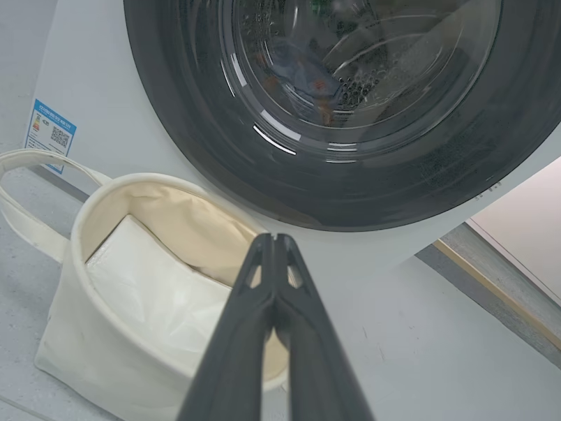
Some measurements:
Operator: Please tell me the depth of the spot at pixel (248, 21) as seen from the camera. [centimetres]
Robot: ~41.9 centimetres
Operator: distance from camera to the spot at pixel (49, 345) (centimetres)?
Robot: ~38.5 centimetres
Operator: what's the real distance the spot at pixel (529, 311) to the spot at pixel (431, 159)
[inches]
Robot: ~53.5 inches
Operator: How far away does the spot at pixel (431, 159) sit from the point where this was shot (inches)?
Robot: ~16.8 inches
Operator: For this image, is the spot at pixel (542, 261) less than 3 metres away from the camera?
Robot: yes
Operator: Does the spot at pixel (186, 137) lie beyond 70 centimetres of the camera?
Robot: no
